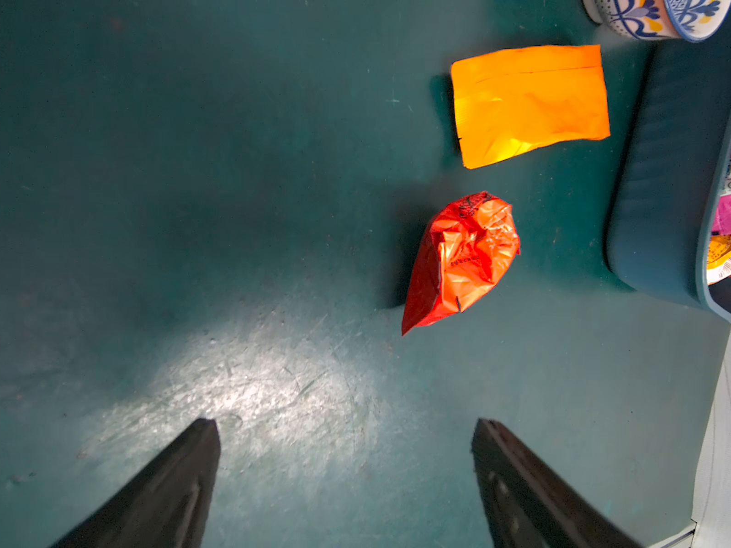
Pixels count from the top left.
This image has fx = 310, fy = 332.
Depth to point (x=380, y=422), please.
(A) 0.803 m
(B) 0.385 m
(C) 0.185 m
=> (C) 0.185 m
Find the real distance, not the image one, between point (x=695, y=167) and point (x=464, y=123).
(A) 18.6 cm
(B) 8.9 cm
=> (A) 18.6 cm
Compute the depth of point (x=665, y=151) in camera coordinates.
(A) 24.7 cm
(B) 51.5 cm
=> (A) 24.7 cm
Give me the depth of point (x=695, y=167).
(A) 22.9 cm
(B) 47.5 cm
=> (A) 22.9 cm
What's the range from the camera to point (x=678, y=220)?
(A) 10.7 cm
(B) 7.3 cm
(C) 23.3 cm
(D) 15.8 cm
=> (C) 23.3 cm
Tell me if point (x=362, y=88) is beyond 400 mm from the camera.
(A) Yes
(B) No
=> (B) No
